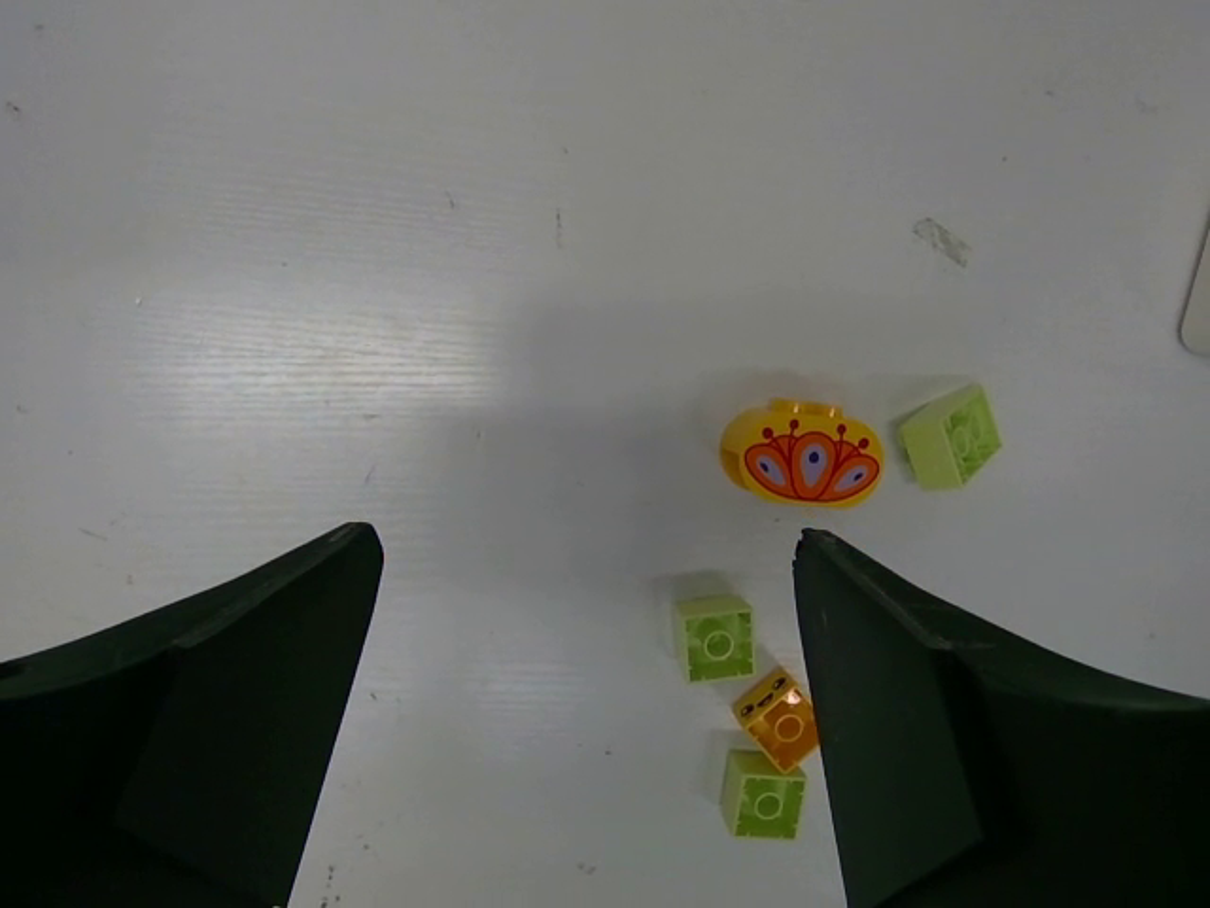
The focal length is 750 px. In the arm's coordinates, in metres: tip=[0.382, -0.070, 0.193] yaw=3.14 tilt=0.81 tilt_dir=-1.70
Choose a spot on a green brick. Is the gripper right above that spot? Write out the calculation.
Green brick: pixel (762, 795)
Where the gripper would land: (537, 467)
Offset right in the picture ≈ 0.101 m
Offset up in the picture ≈ -0.148 m
Picture right, in the arm's axes = (cos(yaw), sin(yaw)) = (cos(3.14), sin(3.14)) = (-1.000, 0.002)
Picture up, in the arm's axes = (-sin(yaw), cos(yaw)) = (-0.002, -1.000)
Move = offset right × picture right + offset up × picture up = 0.101 × (-1.000, 0.002) + (-0.148) × (-0.002, -1.000) = (-0.101, 0.148) m
New position = tip + move = (0.382, -0.070) + (-0.101, 0.148) = (0.281, 0.078) m
Length of the move = √((-0.101)² + 0.148²) = 0.179 m
Lined up (within 0.02 m)? 0.179 ≥ 0.02, so no
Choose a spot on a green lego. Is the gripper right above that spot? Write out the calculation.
Green lego: pixel (951, 436)
Where the gripper would land: (537, 467)
Offset right in the picture ≈ 0.176 m
Offset up in the picture ≈ 0.016 m
Picture right, in the arm's axes = (cos(yaw), sin(yaw)) = (cos(3.14), sin(3.14)) = (-1.000, 0.002)
Picture up, in the arm's axes = (-sin(yaw), cos(yaw)) = (-0.002, -1.000)
Move = offset right × picture right + offset up × picture up = 0.176 × (-1.000, 0.002) + 0.016 × (-0.002, -1.000) = (-0.176, -0.016) m
New position = tip + move = (0.382, -0.070) + (-0.176, -0.016) = (0.206, -0.086) m
Length of the move = √((-0.176)² + (-0.016)²) = 0.177 m
Lined up (within 0.02 m)? 0.177 ≥ 0.02, so no
